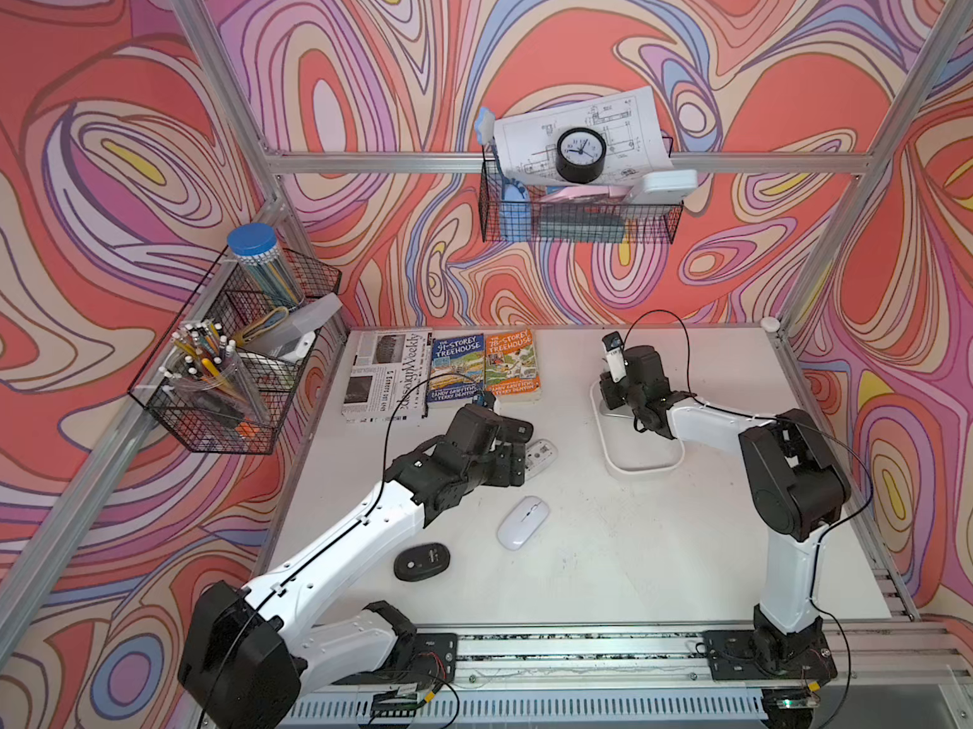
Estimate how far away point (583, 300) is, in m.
1.21
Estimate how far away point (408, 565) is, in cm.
81.5
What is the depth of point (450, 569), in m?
0.84
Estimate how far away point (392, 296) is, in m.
1.18
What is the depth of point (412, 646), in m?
0.67
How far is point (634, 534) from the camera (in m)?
0.89
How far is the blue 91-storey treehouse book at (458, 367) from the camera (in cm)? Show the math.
Physical size ~ 13.0 cm
Edge pixels: (431, 367), (485, 367)
Size in pixels = 485 - 431 = 54 px
Focal length ~ 460 px
Depth = focal length * physical size / size in pixels = 460 * 13.0 / 54 = 110.7 cm
